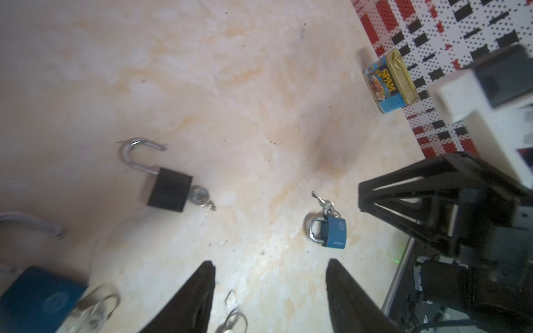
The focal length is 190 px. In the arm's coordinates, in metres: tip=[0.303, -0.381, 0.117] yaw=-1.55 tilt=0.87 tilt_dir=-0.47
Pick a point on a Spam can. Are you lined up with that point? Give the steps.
Spam can: at (387, 77)
Where the gripper would land if it went straight down: (215, 248)
Offset right in the picture ≈ 0.282 m
Offset up in the picture ≈ 0.259 m
Picture right, in the arm's axes = (cos(yaw), sin(yaw)) = (cos(-1.55), sin(-1.55)) = (0.021, -1.000)
Picture up, in the arm's axes = (-sin(yaw), cos(yaw)) = (1.000, 0.021)
Move = offset right * picture right + offset up * picture up = 0.282 * (0.021, -1.000) + 0.259 * (1.000, 0.021) = (0.265, -0.277) m
New position = tip + move = (0.303, -0.381) + (0.265, -0.277) = (0.568, -0.658) m
Distance to move = sqrt(0.265^2 + (-0.277)^2) = 0.383 m
Lined up (within 0.02 m)? 0.383 >= 0.02, so no
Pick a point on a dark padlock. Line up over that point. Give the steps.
Dark padlock: at (173, 190)
Where the gripper would land if it went straight down: (215, 248)
Offset right in the picture ≈ -0.044 m
Offset up in the picture ≈ 0.048 m
Picture right, in the arm's axes = (cos(yaw), sin(yaw)) = (cos(-1.55), sin(-1.55)) = (0.021, -1.000)
Picture up, in the arm's axes = (-sin(yaw), cos(yaw)) = (1.000, 0.021)
Move = offset right * picture right + offset up * picture up = -0.044 * (0.021, -1.000) + 0.048 * (1.000, 0.021) = (0.047, 0.045) m
New position = tip + move = (0.303, -0.381) + (0.047, 0.045) = (0.350, -0.336) m
Distance to move = sqrt(0.047^2 + 0.045^2) = 0.065 m
Lined up to begin with (within 0.02 m)? 0.065 >= 0.02, so no
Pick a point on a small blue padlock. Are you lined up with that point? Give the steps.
Small blue padlock: at (332, 238)
Where the gripper would land if it went straight down: (215, 248)
Offset right in the picture ≈ 0.144 m
Offset up in the picture ≈ 0.002 m
Picture right, in the arm's axes = (cos(yaw), sin(yaw)) = (cos(-1.55), sin(-1.55)) = (0.021, -1.000)
Picture up, in the arm's axes = (-sin(yaw), cos(yaw)) = (1.000, 0.021)
Move = offset right * picture right + offset up * picture up = 0.144 * (0.021, -1.000) + 0.002 * (1.000, 0.021) = (0.005, -0.144) m
New position = tip + move = (0.303, -0.381) + (0.005, -0.144) = (0.308, -0.525) m
Distance to move = sqrt(0.005^2 + (-0.144)^2) = 0.144 m
Lined up (within 0.02 m)? 0.144 >= 0.02, so no
